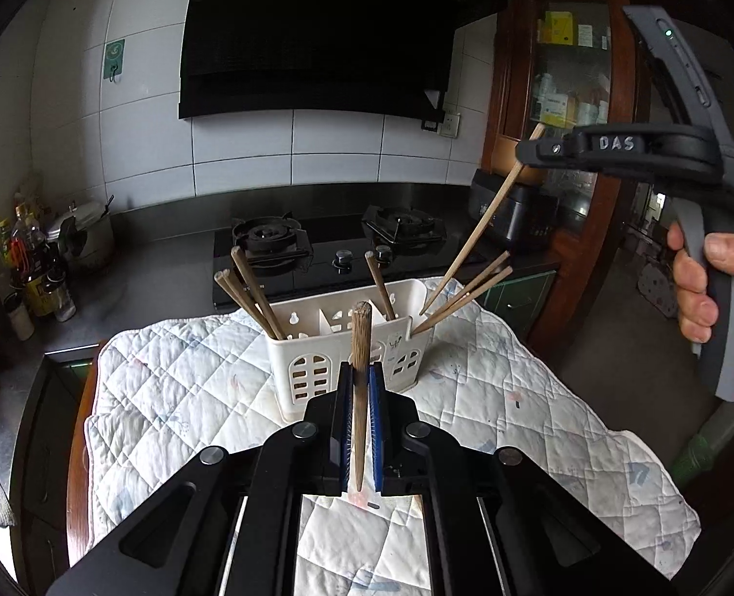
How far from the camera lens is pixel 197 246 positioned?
75.9 cm

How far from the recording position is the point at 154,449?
260mm

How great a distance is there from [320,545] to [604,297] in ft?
9.46

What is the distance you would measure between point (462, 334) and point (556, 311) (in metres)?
0.77

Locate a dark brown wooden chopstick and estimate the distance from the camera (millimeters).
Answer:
[360, 370], 119 millimeters

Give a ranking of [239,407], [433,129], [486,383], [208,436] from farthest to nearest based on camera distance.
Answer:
[433,129] > [486,383] > [239,407] > [208,436]

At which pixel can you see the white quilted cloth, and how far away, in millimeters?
[175,384], 351 millimeters

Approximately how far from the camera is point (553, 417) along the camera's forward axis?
36.0 cm

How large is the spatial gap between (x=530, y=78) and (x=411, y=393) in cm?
128.1

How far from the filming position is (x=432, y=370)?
43.5 centimetres

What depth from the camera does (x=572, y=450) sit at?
305 mm

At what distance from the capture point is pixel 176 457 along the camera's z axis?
26.4 centimetres

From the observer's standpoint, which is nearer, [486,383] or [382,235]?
[486,383]

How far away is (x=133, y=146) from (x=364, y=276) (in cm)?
82.4

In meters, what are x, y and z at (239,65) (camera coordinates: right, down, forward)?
(-0.346, -0.635, 0.574)

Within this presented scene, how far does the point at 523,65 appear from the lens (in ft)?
2.73

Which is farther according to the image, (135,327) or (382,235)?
(382,235)

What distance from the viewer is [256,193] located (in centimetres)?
88.0

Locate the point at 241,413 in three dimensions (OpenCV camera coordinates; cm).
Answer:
(-15.9, 14.8, 33.8)
